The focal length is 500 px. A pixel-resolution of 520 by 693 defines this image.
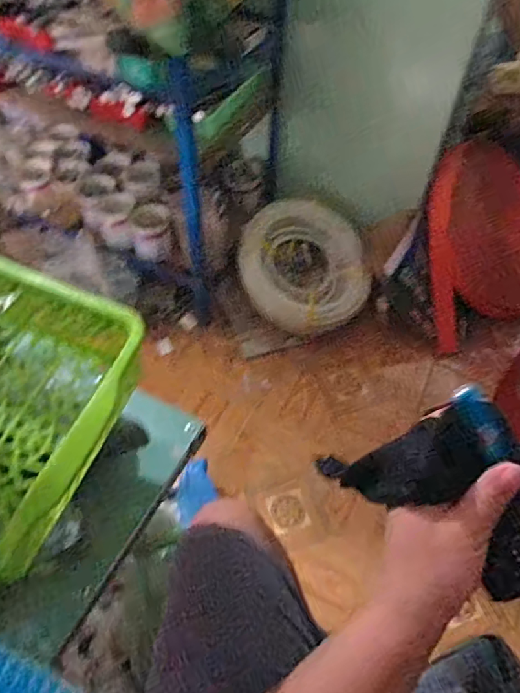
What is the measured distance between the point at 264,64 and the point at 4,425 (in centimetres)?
122.7

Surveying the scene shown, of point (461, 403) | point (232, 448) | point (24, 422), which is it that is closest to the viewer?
point (461, 403)

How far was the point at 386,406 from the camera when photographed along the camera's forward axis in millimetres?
1386

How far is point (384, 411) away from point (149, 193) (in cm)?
94.1

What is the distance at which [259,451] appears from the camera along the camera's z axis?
1289 millimetres

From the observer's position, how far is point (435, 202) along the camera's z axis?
4.827 feet

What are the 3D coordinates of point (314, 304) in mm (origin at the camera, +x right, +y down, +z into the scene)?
(159, -123, 1434)

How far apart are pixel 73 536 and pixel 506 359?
4.536ft

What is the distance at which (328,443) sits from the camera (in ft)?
4.349

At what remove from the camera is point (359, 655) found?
0.336 metres

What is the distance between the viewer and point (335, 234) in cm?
153.6

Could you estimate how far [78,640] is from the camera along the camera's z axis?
2.183ft

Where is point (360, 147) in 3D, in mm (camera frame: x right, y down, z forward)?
(291, -576, 1394)

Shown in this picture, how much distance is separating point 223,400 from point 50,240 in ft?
2.538

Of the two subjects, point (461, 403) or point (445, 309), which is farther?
point (445, 309)

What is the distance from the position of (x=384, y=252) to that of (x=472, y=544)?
117.1cm

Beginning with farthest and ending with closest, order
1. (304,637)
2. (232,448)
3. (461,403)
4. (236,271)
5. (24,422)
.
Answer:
(236,271), (232,448), (304,637), (24,422), (461,403)

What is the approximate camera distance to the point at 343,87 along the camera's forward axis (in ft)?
4.282

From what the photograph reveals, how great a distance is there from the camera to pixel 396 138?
4.403 ft

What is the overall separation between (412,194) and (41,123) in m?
1.300

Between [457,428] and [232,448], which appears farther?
[232,448]

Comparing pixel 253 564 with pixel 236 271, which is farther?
pixel 236 271

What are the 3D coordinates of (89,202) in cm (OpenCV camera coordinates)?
(-50.9, -43.2, 147.4)
